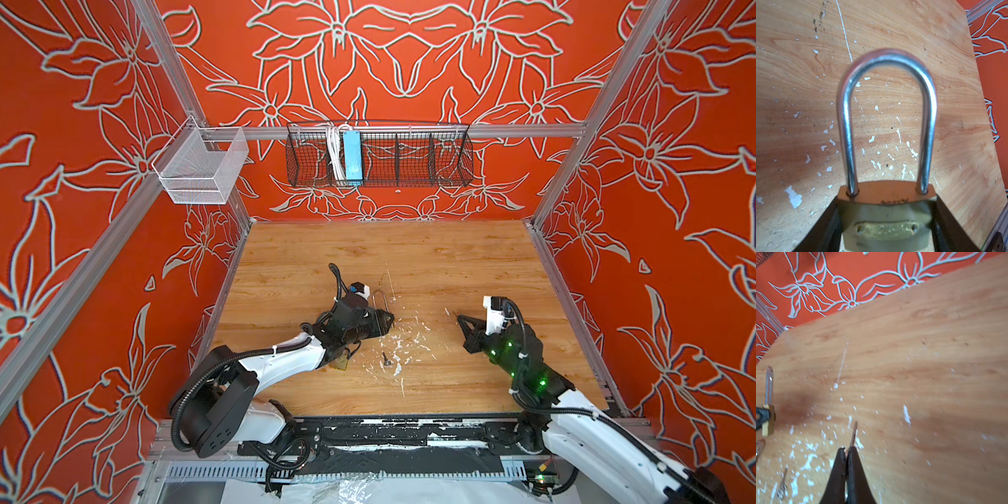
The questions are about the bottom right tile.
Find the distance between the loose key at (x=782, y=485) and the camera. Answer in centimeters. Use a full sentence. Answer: Relative to the camera, the loose key at (x=782, y=485) sits at a depth of 22.7 centimeters.
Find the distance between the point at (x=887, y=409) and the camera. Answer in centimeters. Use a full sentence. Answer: Relative to the camera, the point at (x=887, y=409) sits at a depth of 26.2 centimeters.
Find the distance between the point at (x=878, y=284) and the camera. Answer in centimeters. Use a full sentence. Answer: Relative to the camera, the point at (x=878, y=284) sits at a depth of 51.5 centimeters.
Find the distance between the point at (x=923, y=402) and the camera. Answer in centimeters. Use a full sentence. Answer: Relative to the camera, the point at (x=923, y=402) sits at a depth of 25.3 centimeters.
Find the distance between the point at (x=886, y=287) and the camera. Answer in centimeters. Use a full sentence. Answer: Relative to the camera, the point at (x=886, y=287) sits at a depth of 52.2 centimeters.
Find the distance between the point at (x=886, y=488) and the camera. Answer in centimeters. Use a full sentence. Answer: Relative to the camera, the point at (x=886, y=488) sits at a depth of 19.7 centimeters.
